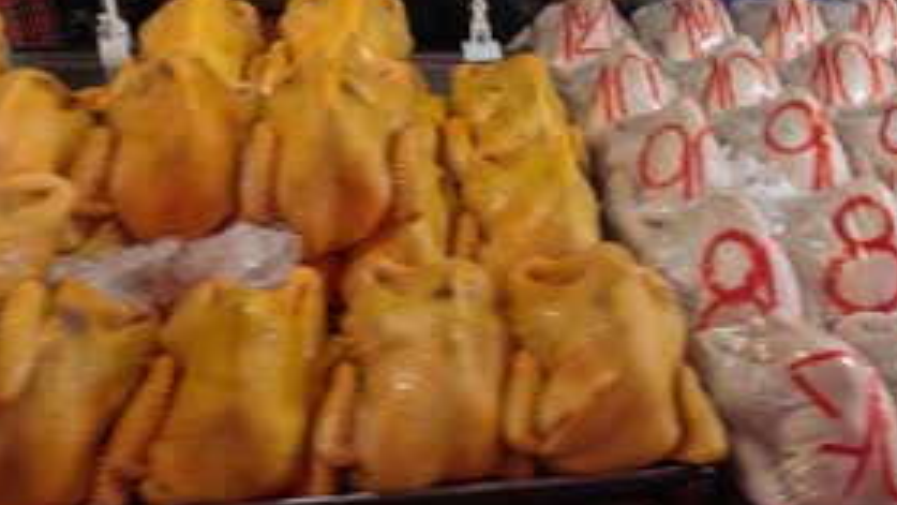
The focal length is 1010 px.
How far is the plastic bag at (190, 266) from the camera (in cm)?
132.8
